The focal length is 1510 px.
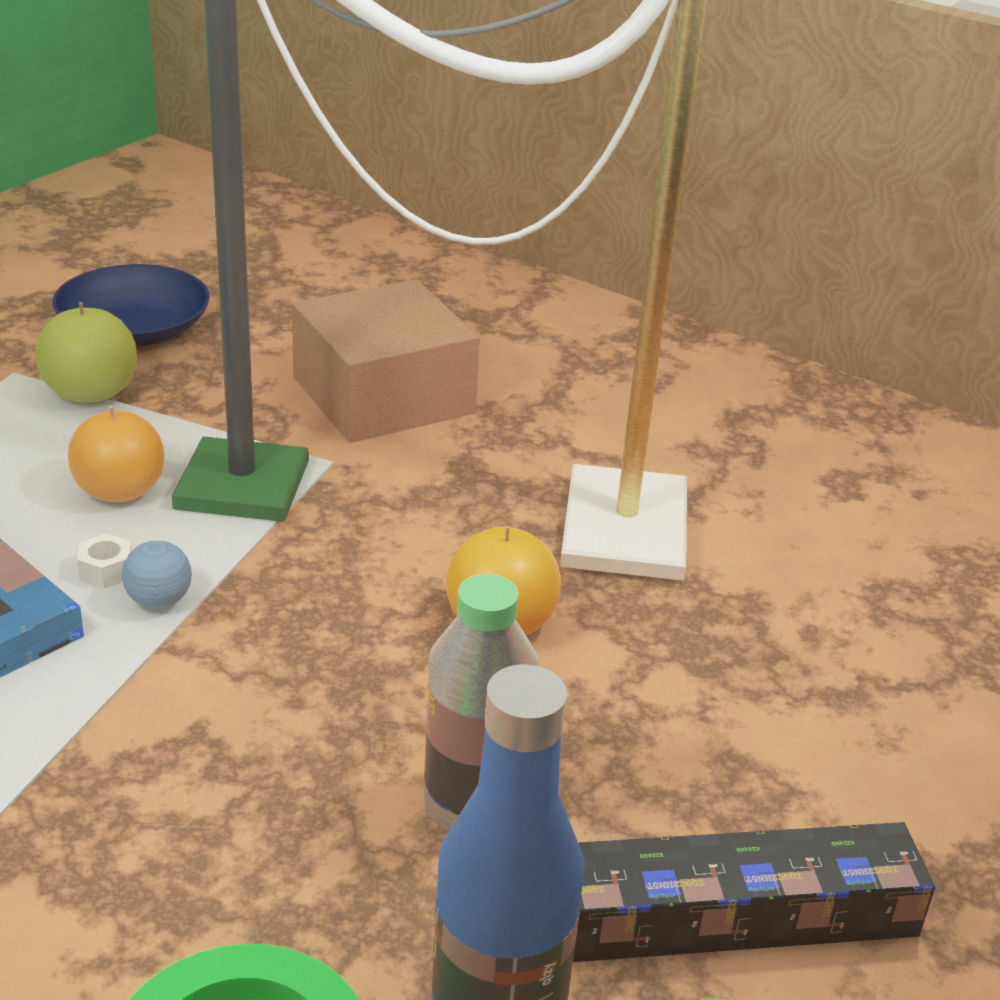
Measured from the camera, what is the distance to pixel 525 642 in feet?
2.53

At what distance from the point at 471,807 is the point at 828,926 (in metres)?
0.26

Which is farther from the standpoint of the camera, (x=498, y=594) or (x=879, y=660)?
(x=879, y=660)

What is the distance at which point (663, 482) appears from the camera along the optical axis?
1.08m

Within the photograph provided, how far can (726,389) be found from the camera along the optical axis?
1229mm

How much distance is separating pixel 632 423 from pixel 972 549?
0.875 feet

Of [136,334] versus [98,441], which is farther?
[136,334]

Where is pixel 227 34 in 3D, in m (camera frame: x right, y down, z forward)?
(-0.159, -0.271, 0.881)

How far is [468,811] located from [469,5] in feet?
2.97

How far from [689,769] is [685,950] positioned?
0.434ft

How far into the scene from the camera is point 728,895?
0.74m

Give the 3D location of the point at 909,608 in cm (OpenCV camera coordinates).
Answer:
(27.1, 7.2, 100.2)

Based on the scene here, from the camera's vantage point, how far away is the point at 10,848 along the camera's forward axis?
2.585 ft

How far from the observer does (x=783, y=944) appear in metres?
0.76

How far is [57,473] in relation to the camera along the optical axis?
1.07 metres

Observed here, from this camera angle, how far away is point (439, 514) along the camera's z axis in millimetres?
1060

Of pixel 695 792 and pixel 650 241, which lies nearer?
pixel 695 792
